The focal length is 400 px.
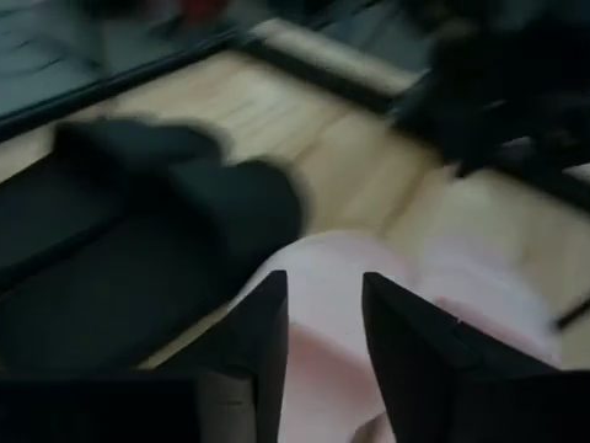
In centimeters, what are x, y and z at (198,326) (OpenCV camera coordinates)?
(-6.2, 6.8, 25.4)

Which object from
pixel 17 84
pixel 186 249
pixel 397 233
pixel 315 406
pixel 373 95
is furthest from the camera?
pixel 17 84

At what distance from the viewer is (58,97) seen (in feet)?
1.535

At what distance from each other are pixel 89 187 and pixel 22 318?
0.372 feet

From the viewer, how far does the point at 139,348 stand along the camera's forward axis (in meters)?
0.226

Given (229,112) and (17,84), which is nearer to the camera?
(229,112)

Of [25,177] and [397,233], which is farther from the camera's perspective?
[397,233]

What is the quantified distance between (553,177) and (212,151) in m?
0.474

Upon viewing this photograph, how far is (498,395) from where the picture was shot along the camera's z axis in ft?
0.157

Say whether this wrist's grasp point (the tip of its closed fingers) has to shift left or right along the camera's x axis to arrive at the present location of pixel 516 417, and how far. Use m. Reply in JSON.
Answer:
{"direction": "right", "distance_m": 0.017}

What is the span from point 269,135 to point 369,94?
20.5 centimetres

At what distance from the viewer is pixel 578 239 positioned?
49.0 cm

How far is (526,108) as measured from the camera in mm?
274

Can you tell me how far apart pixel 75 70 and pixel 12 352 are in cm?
233.9

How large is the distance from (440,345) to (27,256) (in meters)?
0.266

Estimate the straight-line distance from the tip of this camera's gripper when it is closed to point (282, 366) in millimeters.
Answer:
27

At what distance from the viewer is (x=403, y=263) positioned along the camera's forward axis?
30.1cm

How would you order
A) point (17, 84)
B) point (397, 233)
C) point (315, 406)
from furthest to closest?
point (17, 84), point (397, 233), point (315, 406)

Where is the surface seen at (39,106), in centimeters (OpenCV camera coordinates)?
(-29.5, -13.3, 45.2)

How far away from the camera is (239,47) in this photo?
2.245 ft

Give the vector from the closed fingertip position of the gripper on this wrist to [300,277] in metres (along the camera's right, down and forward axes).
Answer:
(-0.005, 0.015, 0.140)

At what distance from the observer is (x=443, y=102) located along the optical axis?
0.949 ft

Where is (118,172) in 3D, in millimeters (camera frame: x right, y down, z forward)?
(-131, -36, 293)

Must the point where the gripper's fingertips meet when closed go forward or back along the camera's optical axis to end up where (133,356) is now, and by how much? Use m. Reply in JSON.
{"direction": "forward", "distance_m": 0.113}

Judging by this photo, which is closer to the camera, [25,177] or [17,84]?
[25,177]

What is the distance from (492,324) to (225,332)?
22.3 cm

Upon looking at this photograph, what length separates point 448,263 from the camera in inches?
11.45
